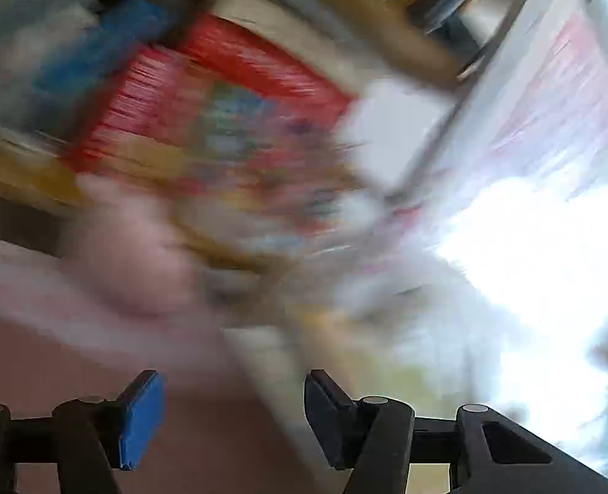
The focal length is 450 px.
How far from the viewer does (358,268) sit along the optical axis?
1.532ft

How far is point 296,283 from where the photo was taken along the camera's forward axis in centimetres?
40.7

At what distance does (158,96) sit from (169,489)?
34.2 cm

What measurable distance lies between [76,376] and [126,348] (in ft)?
0.18

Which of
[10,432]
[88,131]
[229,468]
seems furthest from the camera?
[88,131]

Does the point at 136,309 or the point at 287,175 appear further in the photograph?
the point at 287,175

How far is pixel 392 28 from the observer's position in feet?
1.31

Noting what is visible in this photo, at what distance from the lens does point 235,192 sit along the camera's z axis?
44.4 centimetres

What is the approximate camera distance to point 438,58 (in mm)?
422

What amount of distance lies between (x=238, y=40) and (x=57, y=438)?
416 mm

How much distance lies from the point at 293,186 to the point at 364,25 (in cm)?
18.3

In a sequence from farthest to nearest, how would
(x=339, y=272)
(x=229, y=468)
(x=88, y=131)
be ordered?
(x=339, y=272), (x=88, y=131), (x=229, y=468)

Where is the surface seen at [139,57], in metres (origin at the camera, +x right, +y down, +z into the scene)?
(-0.142, -0.173, 0.370)

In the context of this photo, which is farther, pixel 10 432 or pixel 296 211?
pixel 296 211

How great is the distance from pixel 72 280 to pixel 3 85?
0.633ft

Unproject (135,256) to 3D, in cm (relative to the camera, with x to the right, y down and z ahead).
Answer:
(-12.2, 0.6, 31.9)

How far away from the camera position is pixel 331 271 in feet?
1.48

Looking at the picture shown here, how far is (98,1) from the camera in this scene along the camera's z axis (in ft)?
1.12

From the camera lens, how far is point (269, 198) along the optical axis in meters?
0.46

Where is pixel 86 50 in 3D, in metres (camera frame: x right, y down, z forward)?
(-0.186, -0.180, 0.349)

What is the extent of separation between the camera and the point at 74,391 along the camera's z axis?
0.749 feet

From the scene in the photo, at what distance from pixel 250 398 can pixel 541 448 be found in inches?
10.94

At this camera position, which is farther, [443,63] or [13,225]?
[443,63]
